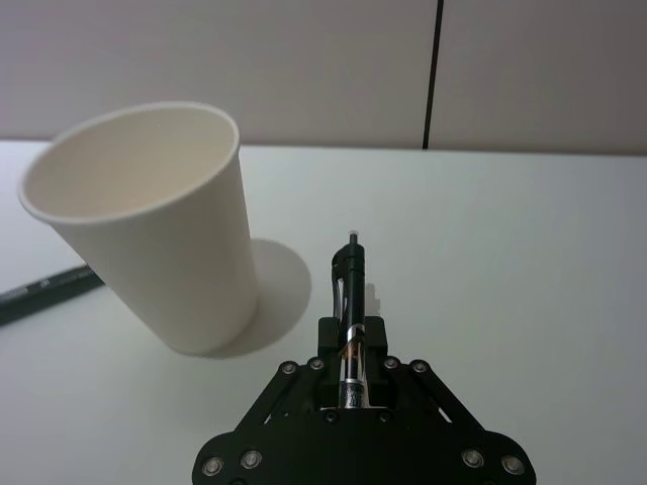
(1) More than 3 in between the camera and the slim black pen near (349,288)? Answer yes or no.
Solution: Yes
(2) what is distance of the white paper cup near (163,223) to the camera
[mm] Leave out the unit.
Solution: 146
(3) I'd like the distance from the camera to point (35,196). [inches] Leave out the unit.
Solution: 6.1
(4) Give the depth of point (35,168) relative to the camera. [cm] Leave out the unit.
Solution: 16.5
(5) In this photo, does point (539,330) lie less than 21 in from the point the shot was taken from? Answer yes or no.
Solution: Yes
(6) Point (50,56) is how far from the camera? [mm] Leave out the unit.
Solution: 350
